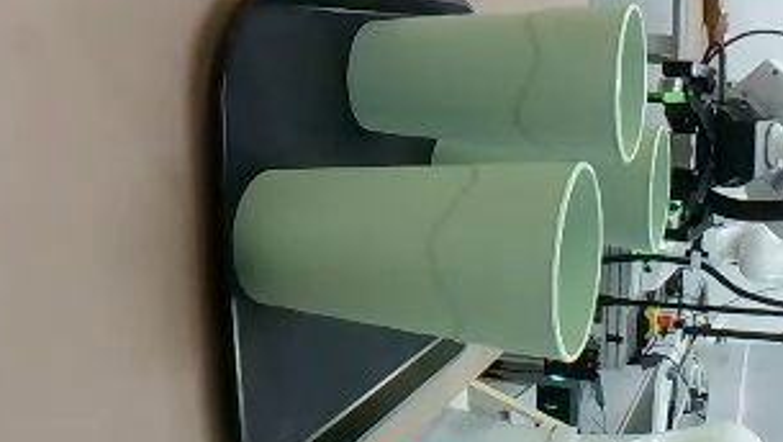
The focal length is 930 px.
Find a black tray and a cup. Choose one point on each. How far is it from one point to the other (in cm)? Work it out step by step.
Black tray: at (314, 379), depth ≈ 50.1 cm
Cup: at (548, 80), depth ≈ 44.8 cm
Difference in the image plane ≈ 19.9 cm
Depth difference = 50.1 - 44.8 = 5.3 cm
Total distance = √(difference in the image plane² + depth difference²) = √(19.9² + 5.3²) = 20.6 cm
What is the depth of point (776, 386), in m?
2.861
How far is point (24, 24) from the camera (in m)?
0.266
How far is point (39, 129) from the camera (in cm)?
27.9
